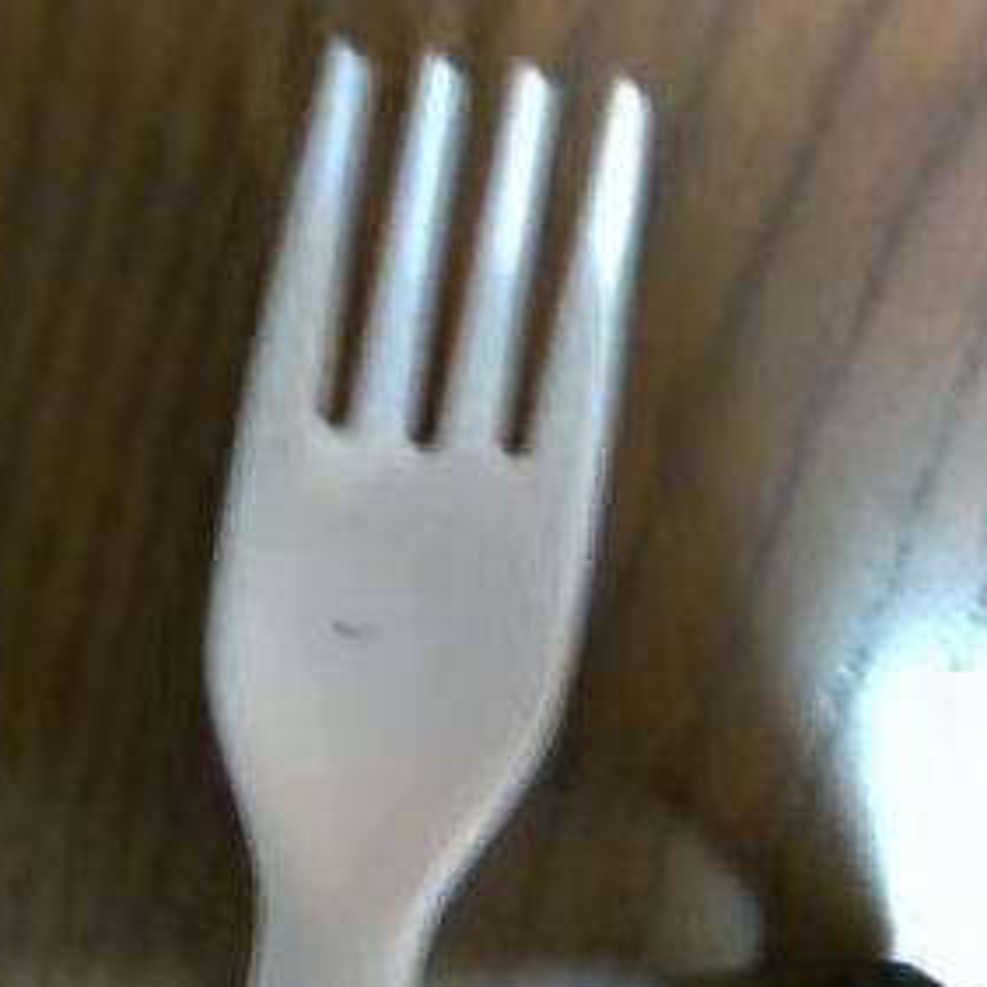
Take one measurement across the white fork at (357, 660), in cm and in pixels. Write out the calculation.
Actual size ≈ 2.7 cm
Endpoints: (212, 638), (561, 692)
Apparent size = √((561 − 212)² + (692 − 638)²) = 353 px
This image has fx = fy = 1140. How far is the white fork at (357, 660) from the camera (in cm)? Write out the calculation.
Distance from the camera = focal length × actual size / apparent size = 1140 × 2.7 / 353 = 8.7 cm
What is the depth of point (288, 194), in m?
0.08
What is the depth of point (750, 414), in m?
0.08
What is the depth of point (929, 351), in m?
0.08
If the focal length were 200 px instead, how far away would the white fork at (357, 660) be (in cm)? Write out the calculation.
Distance from the camera = focal length × actual size / apparent size = 200 × 2.7 / 353 = 1.5 cm
